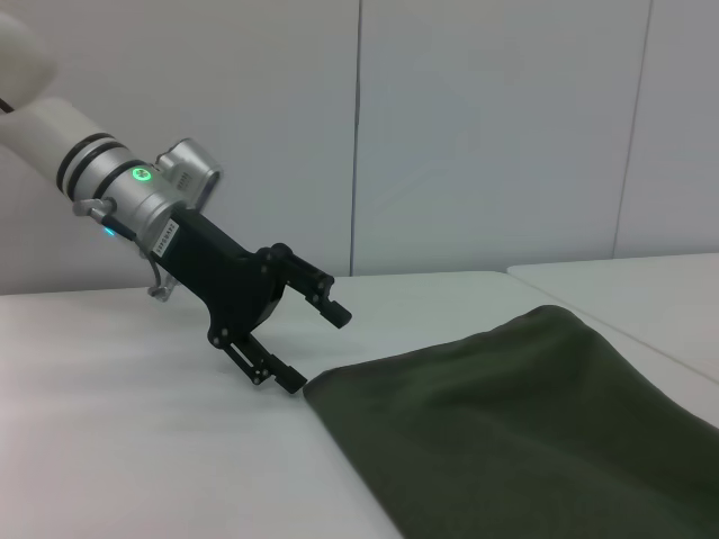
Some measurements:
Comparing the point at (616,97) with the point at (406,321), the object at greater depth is the point at (616,97).
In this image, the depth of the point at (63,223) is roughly 726 mm.
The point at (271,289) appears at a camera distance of 472 mm.
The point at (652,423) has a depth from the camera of 479 mm.
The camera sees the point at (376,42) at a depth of 768 mm.
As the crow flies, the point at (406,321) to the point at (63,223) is 375 mm.
